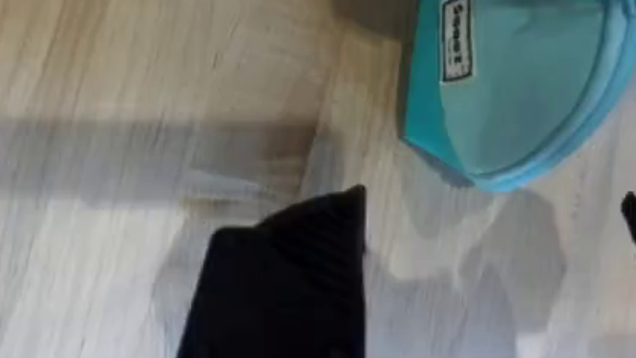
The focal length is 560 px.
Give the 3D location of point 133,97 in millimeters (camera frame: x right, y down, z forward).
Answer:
(-71, -32, 224)

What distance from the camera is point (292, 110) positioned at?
9.40 inches

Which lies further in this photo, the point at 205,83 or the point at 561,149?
the point at 205,83

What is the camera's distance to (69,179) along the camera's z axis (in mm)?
218

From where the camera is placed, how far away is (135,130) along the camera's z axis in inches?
8.82

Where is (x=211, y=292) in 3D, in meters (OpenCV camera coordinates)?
(-0.023, 0.025, 0.124)

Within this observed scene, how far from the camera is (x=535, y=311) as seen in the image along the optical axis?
0.26 metres

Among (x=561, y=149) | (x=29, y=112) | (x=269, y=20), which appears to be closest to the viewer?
(x=561, y=149)

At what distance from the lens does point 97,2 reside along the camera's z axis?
0.22 m

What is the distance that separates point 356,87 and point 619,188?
0.15 meters

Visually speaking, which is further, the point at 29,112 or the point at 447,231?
the point at 447,231

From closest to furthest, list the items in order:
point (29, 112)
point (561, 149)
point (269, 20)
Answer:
1. point (561, 149)
2. point (29, 112)
3. point (269, 20)

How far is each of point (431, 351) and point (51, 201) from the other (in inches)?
6.66

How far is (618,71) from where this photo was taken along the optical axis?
169 mm

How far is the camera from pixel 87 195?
220mm

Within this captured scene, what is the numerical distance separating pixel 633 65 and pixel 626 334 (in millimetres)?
168

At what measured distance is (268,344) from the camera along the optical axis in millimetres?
111

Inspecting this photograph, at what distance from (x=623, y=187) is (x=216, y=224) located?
8.13 inches

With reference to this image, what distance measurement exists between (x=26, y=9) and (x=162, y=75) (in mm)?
52

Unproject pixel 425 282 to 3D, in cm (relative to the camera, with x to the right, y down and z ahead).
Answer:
(4.9, 4.7, 25.0)

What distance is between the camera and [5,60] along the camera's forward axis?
0.704 ft

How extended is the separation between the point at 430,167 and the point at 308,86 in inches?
2.63
